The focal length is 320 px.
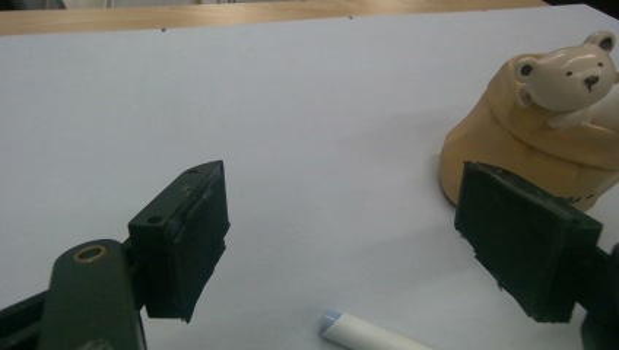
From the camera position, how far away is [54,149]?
0.195 metres

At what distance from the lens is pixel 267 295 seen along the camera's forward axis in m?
0.150

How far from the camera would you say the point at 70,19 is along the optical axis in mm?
339

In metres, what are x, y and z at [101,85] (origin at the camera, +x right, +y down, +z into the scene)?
(-0.158, -0.069, 0.240)

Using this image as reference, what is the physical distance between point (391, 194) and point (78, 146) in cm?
19.9

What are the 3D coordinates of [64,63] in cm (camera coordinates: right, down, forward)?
(-19.7, -9.0, 25.3)

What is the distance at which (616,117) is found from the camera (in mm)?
131

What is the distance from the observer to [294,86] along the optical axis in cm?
26.4

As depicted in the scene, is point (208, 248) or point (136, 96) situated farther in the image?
point (136, 96)

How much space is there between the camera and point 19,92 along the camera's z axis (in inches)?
8.86

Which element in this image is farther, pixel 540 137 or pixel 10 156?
pixel 10 156

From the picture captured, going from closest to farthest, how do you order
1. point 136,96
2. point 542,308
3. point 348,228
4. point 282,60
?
point 542,308 < point 348,228 < point 136,96 < point 282,60

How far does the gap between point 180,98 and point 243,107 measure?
4.8 cm

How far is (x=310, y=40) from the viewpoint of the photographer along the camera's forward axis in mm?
319

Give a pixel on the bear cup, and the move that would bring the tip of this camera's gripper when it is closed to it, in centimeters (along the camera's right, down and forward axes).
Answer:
(539, 137), offset (9.5, -1.9, 3.2)

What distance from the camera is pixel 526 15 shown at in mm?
429

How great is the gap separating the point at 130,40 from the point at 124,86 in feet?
0.242

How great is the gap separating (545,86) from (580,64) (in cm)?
1.2
